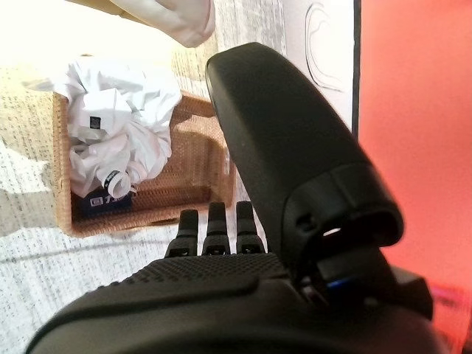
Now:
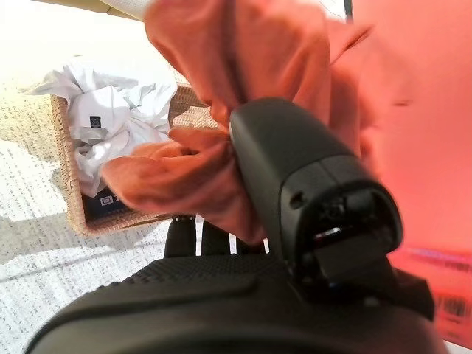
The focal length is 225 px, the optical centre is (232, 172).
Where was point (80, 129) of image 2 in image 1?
[78, 128]
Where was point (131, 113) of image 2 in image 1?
[133, 116]
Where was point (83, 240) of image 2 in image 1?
[68, 239]
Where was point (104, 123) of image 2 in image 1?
[104, 124]
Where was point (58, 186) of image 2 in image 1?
[49, 181]
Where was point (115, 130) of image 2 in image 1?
[114, 133]
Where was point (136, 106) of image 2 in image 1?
[138, 110]
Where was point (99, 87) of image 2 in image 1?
[103, 88]
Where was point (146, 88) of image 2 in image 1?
[150, 95]
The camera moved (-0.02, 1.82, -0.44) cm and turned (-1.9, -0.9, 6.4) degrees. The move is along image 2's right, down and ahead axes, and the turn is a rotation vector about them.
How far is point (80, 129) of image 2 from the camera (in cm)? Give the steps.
In image 1: (78, 128)
Lens distortion: small
With the camera's turn undone = (78, 128) rotated by (1.9, 0.9, -6.4) degrees = (78, 138)
Disparity in y = 138 - 129 = 9 px, too small to triangulate
Depth ≈ 42.9 cm
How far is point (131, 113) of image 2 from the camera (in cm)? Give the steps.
In image 1: (133, 116)
Lens distortion: small
With the camera's turn undone = (133, 116) rotated by (1.9, 0.9, -6.4) degrees = (130, 120)
Disparity in y = 120 - 113 = 7 px, too small to triangulate
Depth ≈ 47.9 cm
